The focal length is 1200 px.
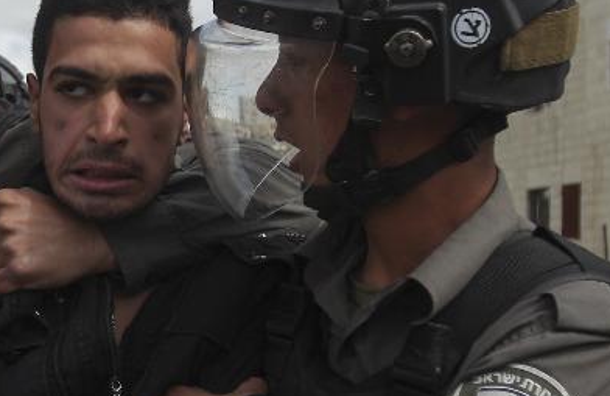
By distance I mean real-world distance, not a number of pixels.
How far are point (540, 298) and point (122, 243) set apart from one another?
64 cm

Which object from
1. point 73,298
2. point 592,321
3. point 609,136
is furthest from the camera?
point 609,136

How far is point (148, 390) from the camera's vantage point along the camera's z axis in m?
1.74

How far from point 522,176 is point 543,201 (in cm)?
115

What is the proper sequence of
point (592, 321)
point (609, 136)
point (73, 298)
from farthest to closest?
point (609, 136)
point (73, 298)
point (592, 321)

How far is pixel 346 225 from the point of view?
73.0 inches

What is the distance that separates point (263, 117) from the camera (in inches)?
71.7

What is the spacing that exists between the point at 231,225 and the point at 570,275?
0.57m

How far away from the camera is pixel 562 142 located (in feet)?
80.5

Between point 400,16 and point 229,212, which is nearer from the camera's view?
point 400,16

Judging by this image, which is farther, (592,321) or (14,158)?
(14,158)

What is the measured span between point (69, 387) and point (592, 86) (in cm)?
2228

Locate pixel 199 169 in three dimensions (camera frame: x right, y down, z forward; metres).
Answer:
(-0.18, -0.05, 2.01)

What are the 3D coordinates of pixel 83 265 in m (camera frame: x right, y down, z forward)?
(-0.34, 0.10, 1.79)

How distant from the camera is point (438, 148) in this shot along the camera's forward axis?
5.67ft

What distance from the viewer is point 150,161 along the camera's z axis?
190cm

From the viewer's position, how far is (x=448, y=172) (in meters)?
1.74

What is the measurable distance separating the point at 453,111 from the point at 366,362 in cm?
38

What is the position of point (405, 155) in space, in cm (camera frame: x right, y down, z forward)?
(14, -6, 173)

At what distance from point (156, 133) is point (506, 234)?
1.90 feet

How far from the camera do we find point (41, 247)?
178 cm

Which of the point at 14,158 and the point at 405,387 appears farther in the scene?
the point at 14,158

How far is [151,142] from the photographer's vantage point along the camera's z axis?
1.90m
